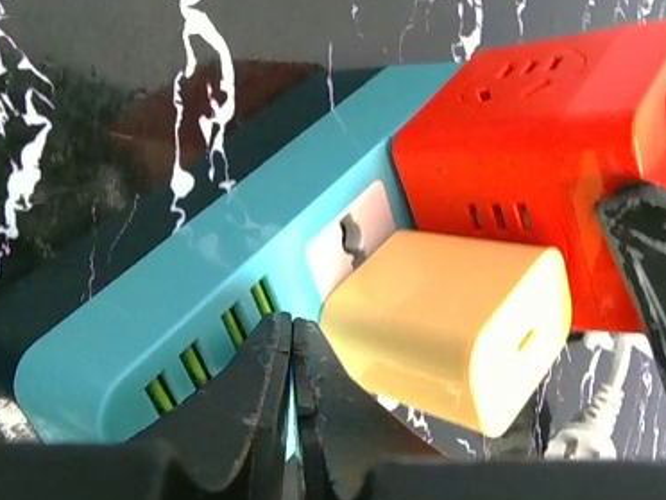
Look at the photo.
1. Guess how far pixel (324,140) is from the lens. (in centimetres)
18.7 centimetres.
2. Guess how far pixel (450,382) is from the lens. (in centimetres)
14.2 centimetres.
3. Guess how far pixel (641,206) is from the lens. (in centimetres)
14.3 centimetres.
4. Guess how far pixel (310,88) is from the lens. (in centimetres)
20.0 centimetres.
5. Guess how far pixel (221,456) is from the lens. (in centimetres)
7.6 centimetres.
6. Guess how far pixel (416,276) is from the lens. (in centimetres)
16.1 centimetres.
